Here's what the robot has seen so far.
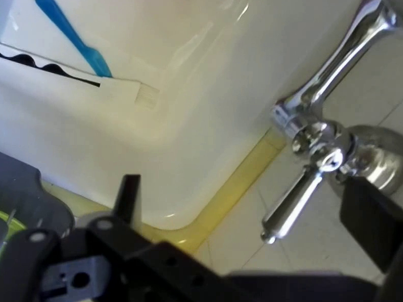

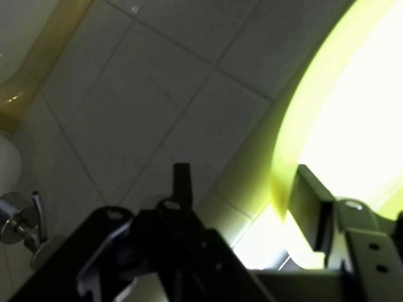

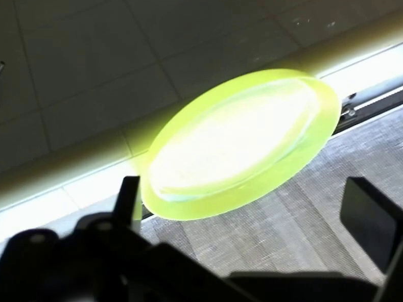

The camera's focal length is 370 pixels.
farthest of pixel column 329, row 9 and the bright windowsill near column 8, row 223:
Pixel column 329, row 9.
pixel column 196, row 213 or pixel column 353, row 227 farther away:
Pixel column 196, row 213.
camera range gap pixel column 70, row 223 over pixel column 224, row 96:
5.2 cm.
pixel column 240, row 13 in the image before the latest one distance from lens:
21.5 cm.
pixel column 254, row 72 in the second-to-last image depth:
19.3 cm.
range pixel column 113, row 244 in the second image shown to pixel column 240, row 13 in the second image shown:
15.8 cm.
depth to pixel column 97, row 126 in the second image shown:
27.1 cm.
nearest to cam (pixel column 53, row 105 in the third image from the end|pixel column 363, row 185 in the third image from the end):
Pixel column 363, row 185 in the third image from the end.
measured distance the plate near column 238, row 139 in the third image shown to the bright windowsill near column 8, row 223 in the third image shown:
20.2 cm.
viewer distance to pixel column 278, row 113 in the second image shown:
17.4 cm.
